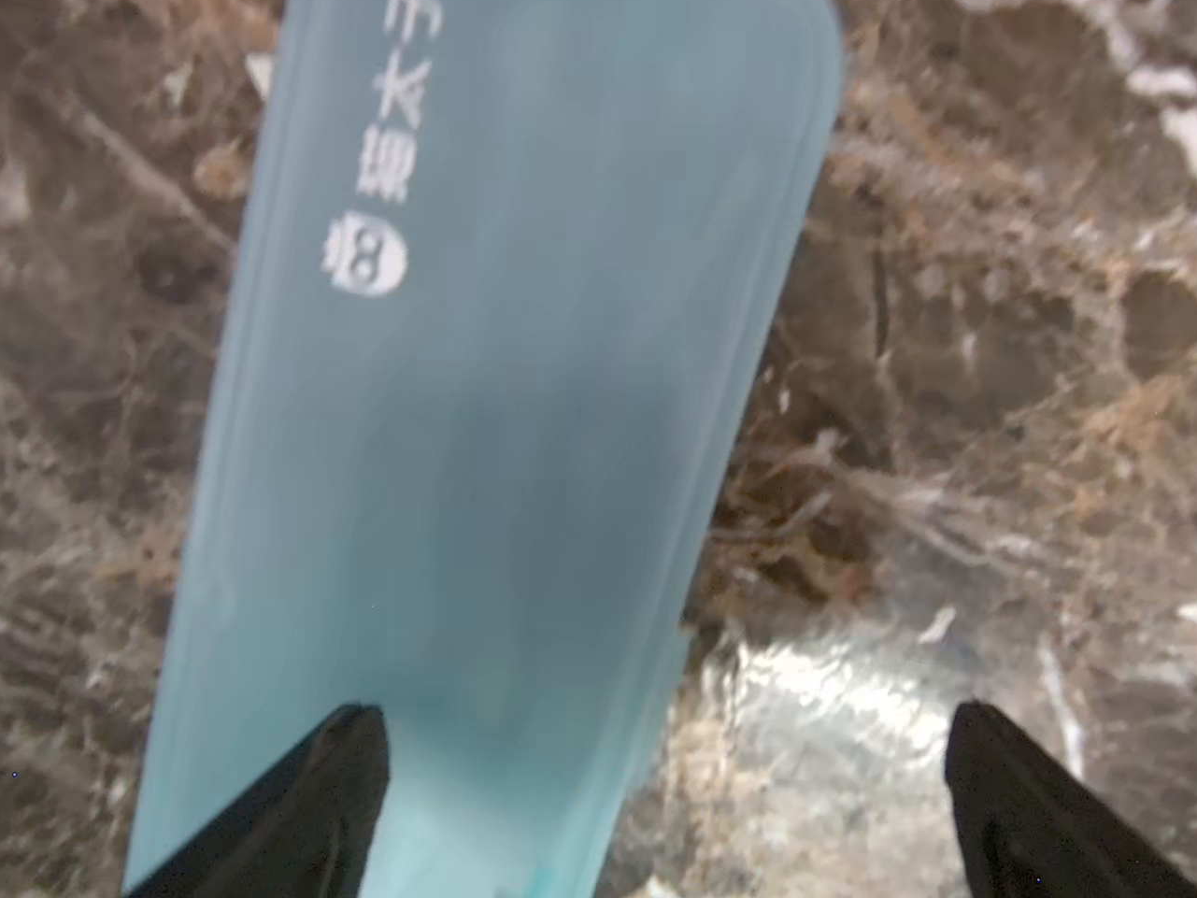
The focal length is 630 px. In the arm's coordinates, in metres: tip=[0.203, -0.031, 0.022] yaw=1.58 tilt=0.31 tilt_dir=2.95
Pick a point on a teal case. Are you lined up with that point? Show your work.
Teal case: pixel (558, 68)
Where the gripper would land: (659, 657)
Offset right in the picture ≈ -0.015 m
Offset up in the picture ≈ 0.094 m
Picture right, in the arm's axes = (cos(yaw), sin(yaw)) = (cos(1.58), sin(1.58)) = (-0.009, 1.000)
Picture up, in the arm's axes = (-sin(yaw), cos(yaw)) = (-1.000, -0.009)
Move = offset right × picture right + offset up × picture up = -0.015 × (-0.009, 1.000) + 0.094 × (-1.000, -0.009) = (-0.094, -0.016) m
Goal = tip + move = (0.203, -0.031) + (-0.094, -0.016) = (0.109, -0.047) m
Distance to move = √((-0.094)² + (-0.016)²) = 0.095 m
Lined up (within 0.02 m)? 0.095 ≥ 0.02, so no
